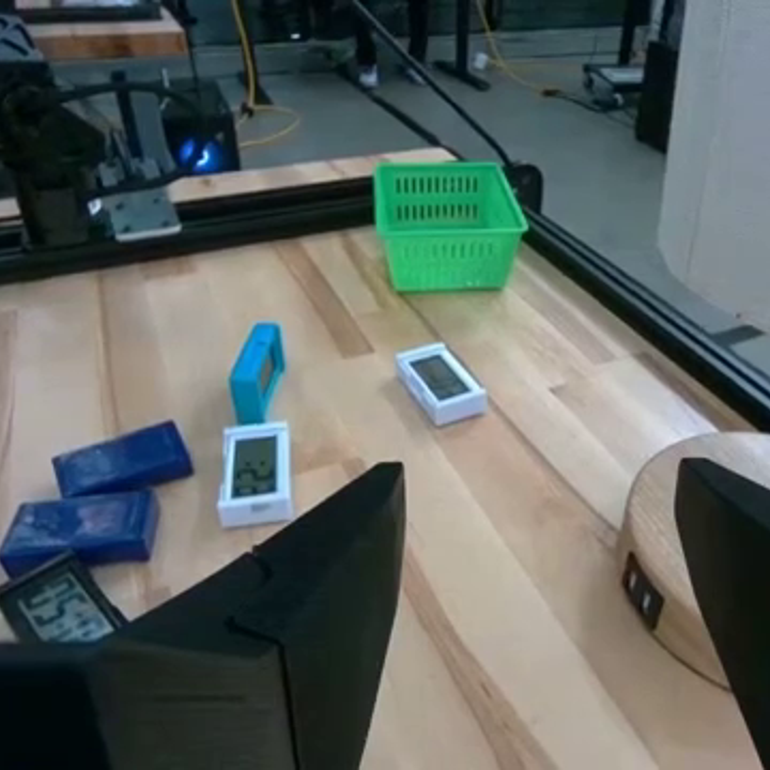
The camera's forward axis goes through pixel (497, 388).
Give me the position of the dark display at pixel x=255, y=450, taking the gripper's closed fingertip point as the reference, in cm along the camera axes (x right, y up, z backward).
-13.8, -1.9, -26.7
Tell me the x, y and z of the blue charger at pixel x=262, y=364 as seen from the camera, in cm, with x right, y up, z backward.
-13.7, 1.0, -41.3
